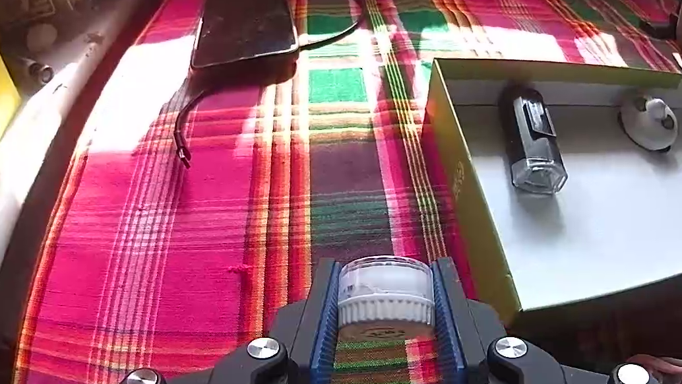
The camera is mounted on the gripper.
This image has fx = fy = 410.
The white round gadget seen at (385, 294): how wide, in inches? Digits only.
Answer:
1.0
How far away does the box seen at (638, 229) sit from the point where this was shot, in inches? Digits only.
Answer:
7.6
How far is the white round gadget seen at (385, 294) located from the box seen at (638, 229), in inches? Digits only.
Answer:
6.6
